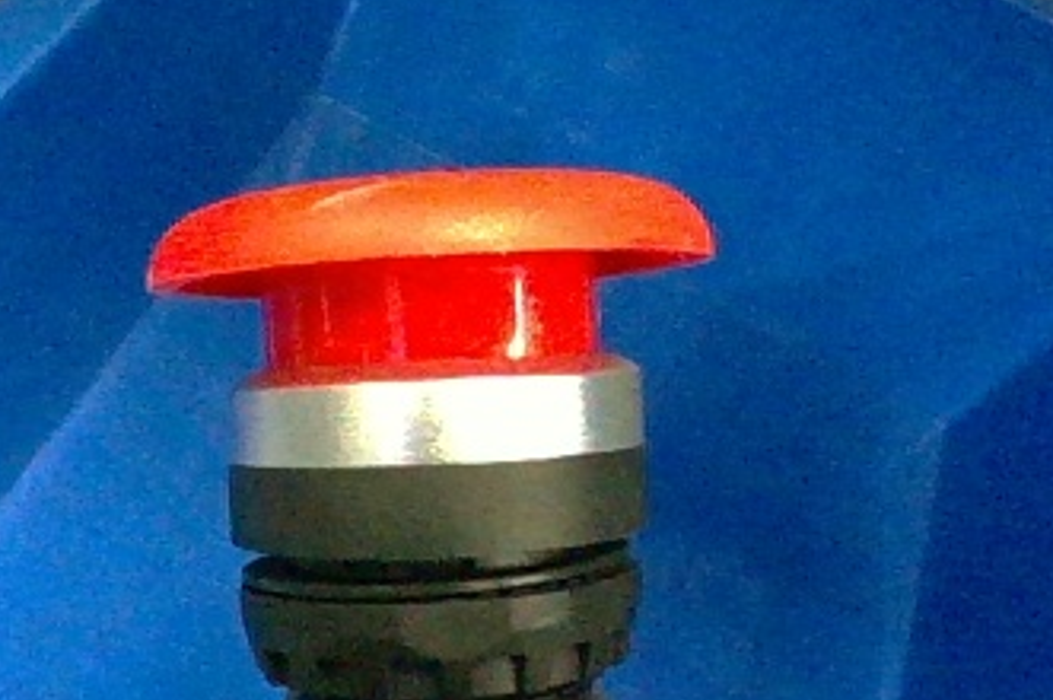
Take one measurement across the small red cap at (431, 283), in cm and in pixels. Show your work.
True size ≈ 1.3 cm
Opposite edges: (427, 174), (435, 371)
Size in pixels = √((435 − 427)² + (371 − 174)²) = 197 px
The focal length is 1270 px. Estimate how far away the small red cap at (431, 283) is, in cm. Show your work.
Distance = focal length × true size / size in pixels = 1270 × 1.3 / 197 = 8.4 cm
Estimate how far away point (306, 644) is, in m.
0.087
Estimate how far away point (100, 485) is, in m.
0.404
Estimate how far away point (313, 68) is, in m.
0.517
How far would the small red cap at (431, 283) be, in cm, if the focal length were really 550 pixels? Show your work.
Distance = focal length × true size / size in pixels = 550 × 1.3 / 197 = 3.6 cm
